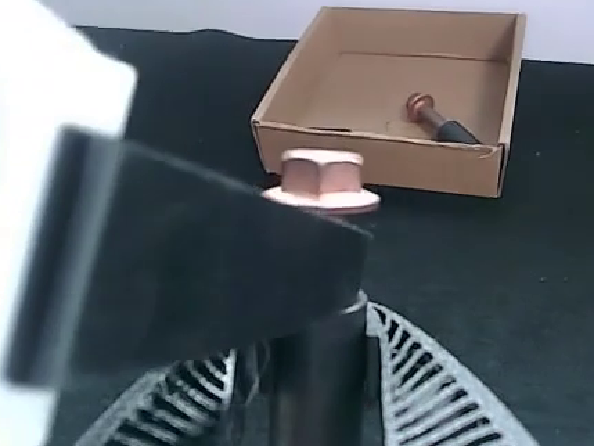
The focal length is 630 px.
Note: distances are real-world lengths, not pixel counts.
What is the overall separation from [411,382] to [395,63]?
1.455 ft

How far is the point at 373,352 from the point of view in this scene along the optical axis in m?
0.124

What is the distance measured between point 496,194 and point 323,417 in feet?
1.003

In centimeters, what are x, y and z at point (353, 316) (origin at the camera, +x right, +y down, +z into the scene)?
(1.1, 1.8, 12.0)

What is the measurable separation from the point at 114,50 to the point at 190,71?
0.106 meters

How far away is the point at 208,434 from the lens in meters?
0.095

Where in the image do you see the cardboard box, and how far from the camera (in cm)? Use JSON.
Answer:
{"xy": [377, 165], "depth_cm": 41.2}

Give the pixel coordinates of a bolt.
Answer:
(326, 179)

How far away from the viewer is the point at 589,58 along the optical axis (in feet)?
1.530

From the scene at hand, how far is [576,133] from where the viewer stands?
439mm

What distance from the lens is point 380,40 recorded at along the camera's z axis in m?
0.516

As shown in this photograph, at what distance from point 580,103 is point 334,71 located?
0.196 meters

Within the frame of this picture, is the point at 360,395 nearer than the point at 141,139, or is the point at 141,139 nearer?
the point at 360,395

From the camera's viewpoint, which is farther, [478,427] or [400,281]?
[400,281]

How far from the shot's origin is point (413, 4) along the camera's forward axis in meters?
0.485

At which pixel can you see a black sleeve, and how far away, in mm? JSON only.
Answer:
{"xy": [317, 409], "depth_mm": 125}

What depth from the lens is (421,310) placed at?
13.67 inches

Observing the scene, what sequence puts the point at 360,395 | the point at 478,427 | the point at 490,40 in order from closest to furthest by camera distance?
the point at 478,427
the point at 360,395
the point at 490,40

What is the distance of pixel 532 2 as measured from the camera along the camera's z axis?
0.450m

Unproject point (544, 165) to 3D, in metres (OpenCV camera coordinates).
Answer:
(0.169, -0.039, 0.419)
